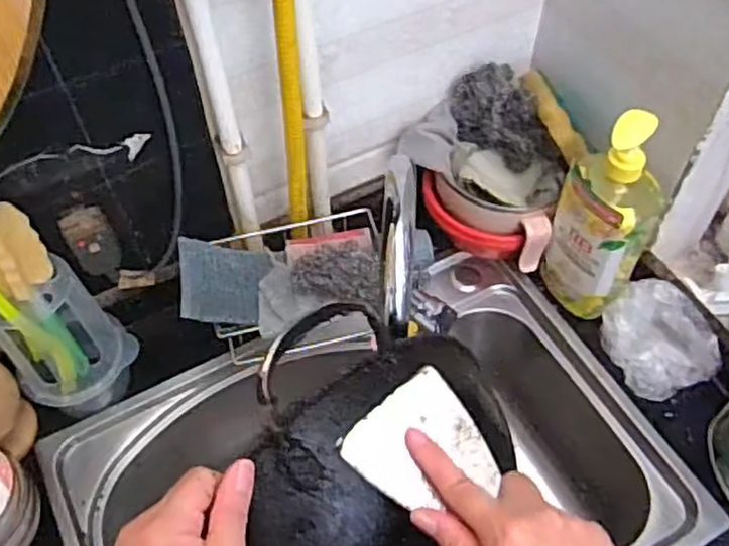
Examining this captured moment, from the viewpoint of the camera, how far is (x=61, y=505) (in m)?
0.730

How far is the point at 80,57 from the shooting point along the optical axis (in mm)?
597

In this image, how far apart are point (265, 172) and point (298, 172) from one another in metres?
0.082

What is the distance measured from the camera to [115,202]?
72.1 centimetres

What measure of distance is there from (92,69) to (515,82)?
458 millimetres

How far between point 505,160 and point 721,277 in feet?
0.931

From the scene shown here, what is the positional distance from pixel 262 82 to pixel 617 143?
1.117ft

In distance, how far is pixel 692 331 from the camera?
78.7 cm

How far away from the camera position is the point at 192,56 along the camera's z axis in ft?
2.090

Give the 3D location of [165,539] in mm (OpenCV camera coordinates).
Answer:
(-101, 135, 368)

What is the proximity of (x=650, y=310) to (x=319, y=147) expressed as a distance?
0.410 metres

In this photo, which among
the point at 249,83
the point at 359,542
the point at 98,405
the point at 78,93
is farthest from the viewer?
the point at 98,405

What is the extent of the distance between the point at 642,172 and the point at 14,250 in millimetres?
580

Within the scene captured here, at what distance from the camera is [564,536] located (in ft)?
1.166

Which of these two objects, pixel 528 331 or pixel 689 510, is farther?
pixel 528 331

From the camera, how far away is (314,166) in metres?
0.796

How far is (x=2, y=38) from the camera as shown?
1.512ft

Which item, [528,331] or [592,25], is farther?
[528,331]

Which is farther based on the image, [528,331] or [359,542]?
[528,331]

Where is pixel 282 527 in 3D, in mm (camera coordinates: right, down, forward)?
(-46, 142, 404)

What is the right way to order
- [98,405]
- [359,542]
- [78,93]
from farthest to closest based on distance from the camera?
[98,405] > [78,93] > [359,542]

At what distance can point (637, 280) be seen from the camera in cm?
81.8

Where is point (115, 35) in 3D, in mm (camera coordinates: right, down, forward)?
(-205, -196, 597)
